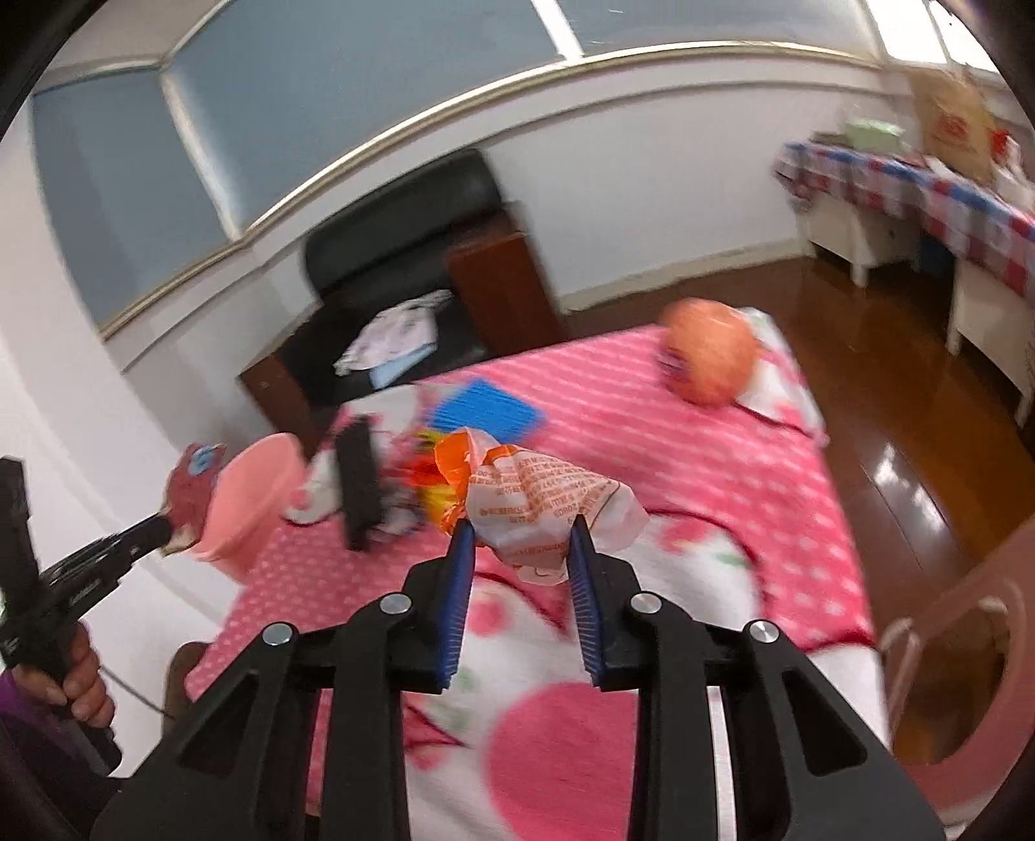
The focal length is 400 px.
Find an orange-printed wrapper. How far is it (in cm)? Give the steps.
Pixel: (522, 501)
Endpoints: (511, 565), (551, 457)
Apparent size = √((551 − 511)² + (565 − 457)²) = 115 px
Actual size ≈ 3.8 cm
Distance from the camera = focal length × actual size ÷ apparent size = 400 × 3.8 ÷ 115 = 13.2 cm
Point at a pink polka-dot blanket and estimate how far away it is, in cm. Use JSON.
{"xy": [522, 752], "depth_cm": 15.2}
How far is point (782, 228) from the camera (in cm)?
131.7
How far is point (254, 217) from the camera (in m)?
1.31
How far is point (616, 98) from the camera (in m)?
1.06
